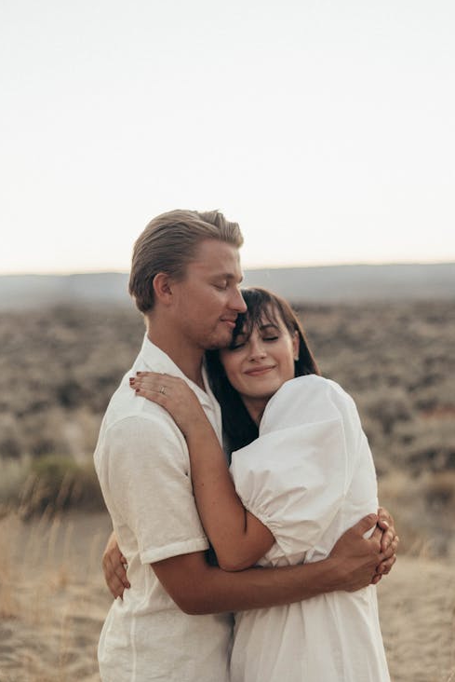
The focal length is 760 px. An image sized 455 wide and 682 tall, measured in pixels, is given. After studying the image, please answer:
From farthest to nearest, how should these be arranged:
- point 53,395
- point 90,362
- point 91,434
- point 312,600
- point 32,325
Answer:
point 32,325, point 90,362, point 53,395, point 91,434, point 312,600

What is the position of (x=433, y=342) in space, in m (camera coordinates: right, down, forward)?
(7.94, 0.05, 29.20)

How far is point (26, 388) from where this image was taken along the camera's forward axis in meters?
20.6

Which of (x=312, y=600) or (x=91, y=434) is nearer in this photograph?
(x=312, y=600)

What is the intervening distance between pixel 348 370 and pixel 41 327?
72.1 feet

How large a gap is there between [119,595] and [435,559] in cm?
598

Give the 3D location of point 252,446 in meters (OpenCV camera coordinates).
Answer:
(0.08, 0.35, 2.48)

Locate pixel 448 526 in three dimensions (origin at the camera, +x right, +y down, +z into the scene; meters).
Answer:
(2.67, 2.24, 9.14)

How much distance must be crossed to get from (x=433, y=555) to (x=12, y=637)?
4.54 meters

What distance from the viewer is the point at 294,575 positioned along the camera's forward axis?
2443 millimetres

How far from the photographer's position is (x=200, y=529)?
2.48 m

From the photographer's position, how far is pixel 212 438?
8.40ft

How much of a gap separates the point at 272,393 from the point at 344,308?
47039mm

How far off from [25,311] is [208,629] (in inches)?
2046

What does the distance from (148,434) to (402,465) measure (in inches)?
400

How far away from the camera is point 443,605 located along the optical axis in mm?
6640

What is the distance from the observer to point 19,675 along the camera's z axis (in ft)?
16.7

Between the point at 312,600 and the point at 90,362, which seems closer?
the point at 312,600

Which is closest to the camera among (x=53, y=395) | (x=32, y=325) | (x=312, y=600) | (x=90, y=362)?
(x=312, y=600)

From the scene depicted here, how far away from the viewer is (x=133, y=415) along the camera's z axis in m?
2.49

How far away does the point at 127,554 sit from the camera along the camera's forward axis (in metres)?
2.70

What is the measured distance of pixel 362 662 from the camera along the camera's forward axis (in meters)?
2.49

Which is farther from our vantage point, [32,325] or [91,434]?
[32,325]
